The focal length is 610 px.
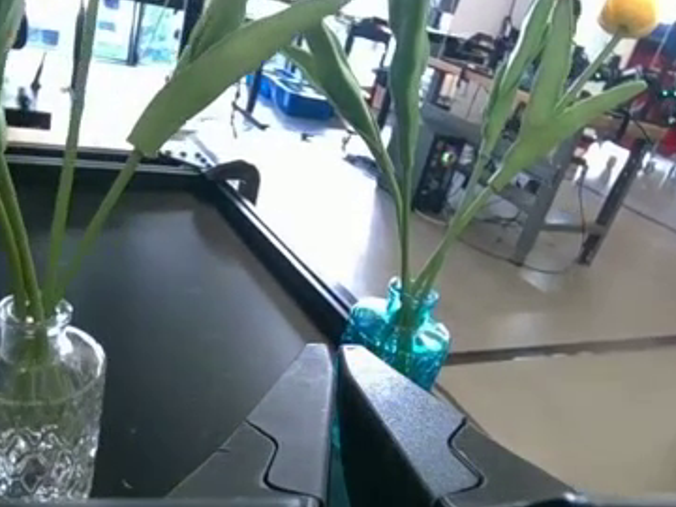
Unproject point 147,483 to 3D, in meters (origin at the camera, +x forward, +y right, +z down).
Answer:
(0.313, -0.101, 0.122)

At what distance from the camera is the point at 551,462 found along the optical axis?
1.817 m

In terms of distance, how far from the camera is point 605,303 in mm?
3080

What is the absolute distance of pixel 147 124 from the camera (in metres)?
0.236

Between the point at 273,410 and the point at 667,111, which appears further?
the point at 667,111

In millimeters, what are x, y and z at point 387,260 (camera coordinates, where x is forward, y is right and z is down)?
(2872, 224, 32)

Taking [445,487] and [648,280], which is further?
[648,280]

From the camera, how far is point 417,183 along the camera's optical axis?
11.941 feet

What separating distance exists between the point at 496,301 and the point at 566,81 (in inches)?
98.06

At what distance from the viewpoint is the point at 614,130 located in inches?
125.40

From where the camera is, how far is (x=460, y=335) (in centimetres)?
240.3

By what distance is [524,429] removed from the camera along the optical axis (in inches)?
76.25

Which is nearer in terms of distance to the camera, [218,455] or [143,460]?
[218,455]

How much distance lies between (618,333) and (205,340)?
8.897ft

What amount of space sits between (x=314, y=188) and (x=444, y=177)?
0.756 m

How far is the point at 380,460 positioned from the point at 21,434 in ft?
0.713

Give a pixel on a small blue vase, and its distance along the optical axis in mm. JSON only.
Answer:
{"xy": [400, 333], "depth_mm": 360}

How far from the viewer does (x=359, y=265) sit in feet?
9.009
